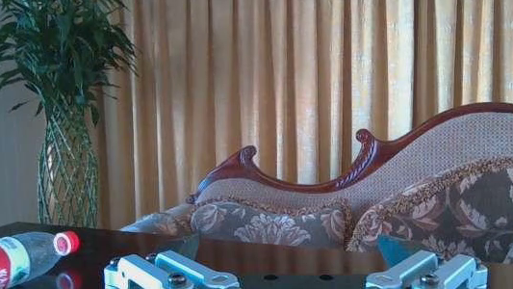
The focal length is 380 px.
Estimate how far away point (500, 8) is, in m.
2.018
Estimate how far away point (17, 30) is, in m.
1.861
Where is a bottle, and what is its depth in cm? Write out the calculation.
Position in the image: (2, 263)
Edges: (8, 237), (26, 280)
Apparent size = √((26 - 8)² + (280 - 237)²) = 47 px
Physical size ≈ 6.0 cm
Depth = focal length × physical size / apparent size = 380 × 6.0 / 47 = 48.5 cm
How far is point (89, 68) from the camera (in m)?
1.987
